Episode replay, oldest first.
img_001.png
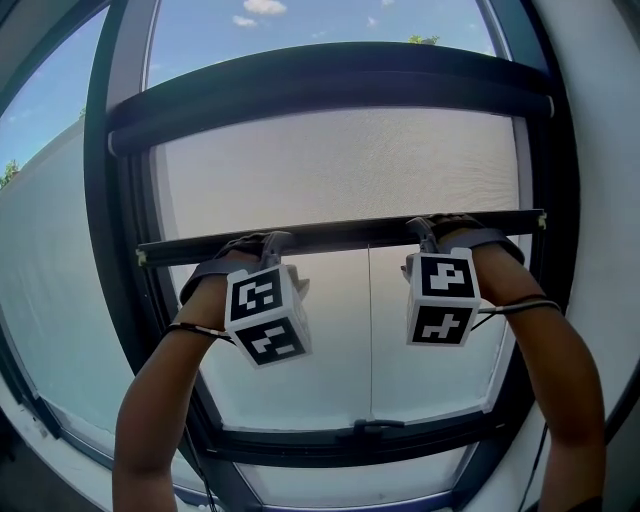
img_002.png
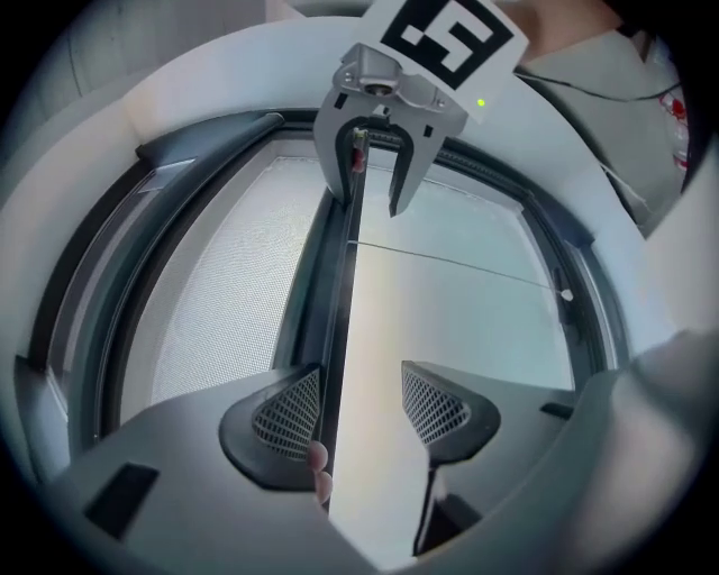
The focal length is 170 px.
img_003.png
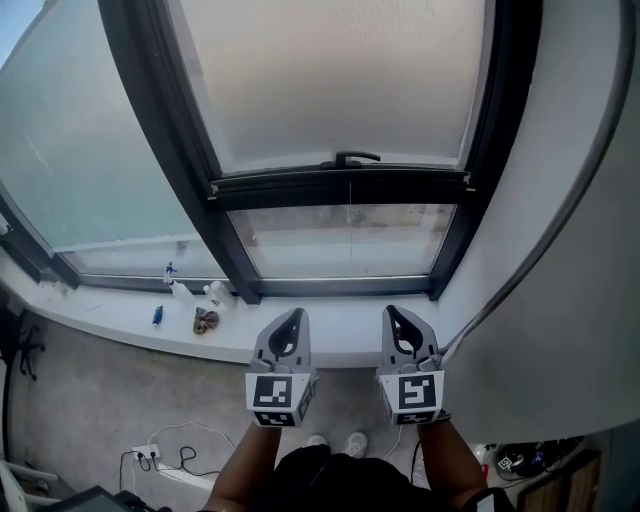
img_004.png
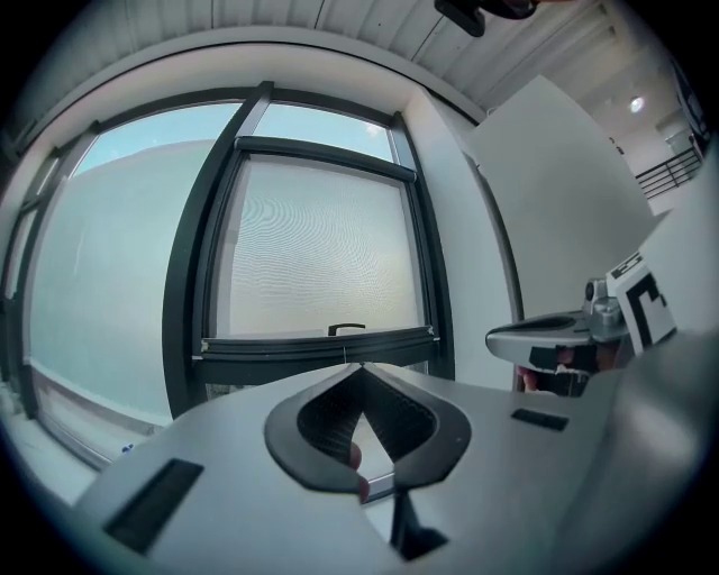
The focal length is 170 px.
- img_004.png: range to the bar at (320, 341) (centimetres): 50
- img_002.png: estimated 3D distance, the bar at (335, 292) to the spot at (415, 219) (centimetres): 26
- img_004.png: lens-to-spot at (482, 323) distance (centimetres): 50
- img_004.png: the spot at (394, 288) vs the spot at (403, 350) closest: spot at (403, 350)
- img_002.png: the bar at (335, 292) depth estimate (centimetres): 13
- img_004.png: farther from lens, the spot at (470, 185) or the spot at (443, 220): spot at (443, 220)
